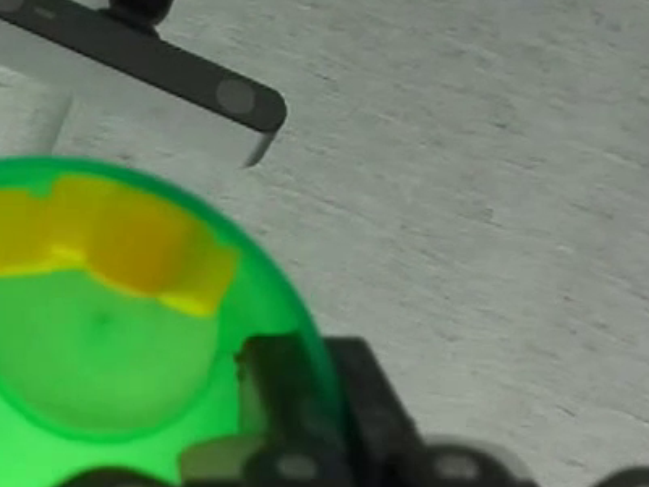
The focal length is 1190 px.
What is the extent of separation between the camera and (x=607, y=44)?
3.554ft

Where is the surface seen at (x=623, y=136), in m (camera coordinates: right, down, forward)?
(0.250, -0.092, 1.099)

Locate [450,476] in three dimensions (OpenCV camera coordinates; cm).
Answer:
(1.3, 2.5, 13.0)

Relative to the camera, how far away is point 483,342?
113.7 centimetres

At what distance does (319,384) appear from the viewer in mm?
153

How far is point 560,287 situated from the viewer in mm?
1126

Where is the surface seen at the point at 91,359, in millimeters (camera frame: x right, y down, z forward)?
(-38, 19, 190)

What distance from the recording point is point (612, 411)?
3.777 ft

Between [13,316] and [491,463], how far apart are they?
8.5 centimetres

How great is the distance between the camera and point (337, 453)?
0.444 ft

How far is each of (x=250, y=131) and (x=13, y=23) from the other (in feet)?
0.410

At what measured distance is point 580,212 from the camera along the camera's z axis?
3.650ft

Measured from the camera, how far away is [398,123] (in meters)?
1.094

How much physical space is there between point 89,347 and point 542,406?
39.29 inches

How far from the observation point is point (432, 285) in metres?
1.126

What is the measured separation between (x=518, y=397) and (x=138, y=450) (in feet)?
3.233
